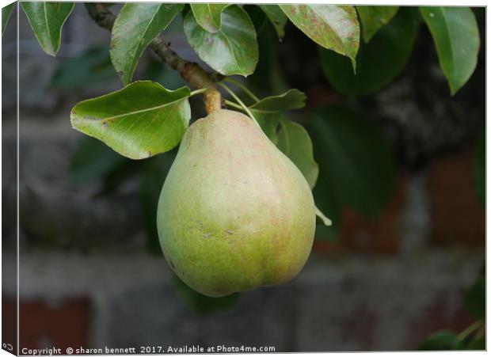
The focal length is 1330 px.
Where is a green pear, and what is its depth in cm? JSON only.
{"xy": [234, 209], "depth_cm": 58.8}
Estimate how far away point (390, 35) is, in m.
0.809
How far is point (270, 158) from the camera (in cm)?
61.7
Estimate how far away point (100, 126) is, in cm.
62.3
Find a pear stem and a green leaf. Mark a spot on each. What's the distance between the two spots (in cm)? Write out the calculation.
Pear stem: at (238, 101), depth ≈ 66.0 cm
Green leaf: at (135, 119), depth ≈ 63.2 cm
Offset in the image plane ≈ 5.0 cm
Depth offset = 66.0 − 63.2 = 2.8 cm
Total distance = √(offset in the image plane² + depth offset²) = √(5.0² + 2.8²) = 5.7 cm
